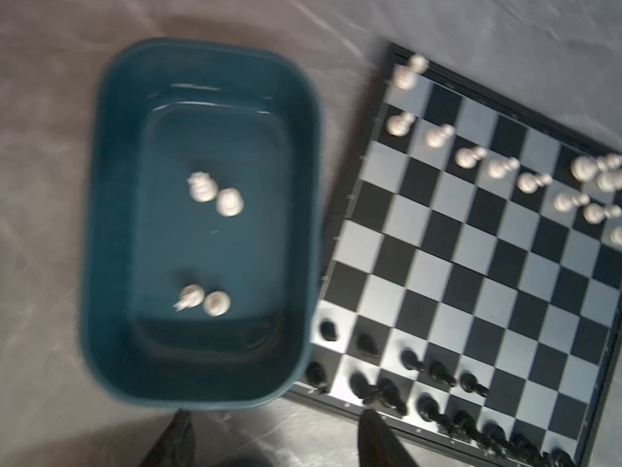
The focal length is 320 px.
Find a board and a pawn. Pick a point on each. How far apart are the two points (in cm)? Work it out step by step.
Board: pixel (481, 279), depth ≈ 29.6 cm
Pawn: pixel (531, 181), depth ≈ 29.8 cm
Difference across the image ≈ 9.9 cm
Depth difference = 29.8 − 29.6 = 0.2 cm
Straight-line distance = √(difference across the image² + depth difference²) = √(9.9² + 0.2²) = 9.9 cm
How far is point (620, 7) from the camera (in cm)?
34.5
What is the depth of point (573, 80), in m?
0.337
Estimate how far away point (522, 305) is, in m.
0.301
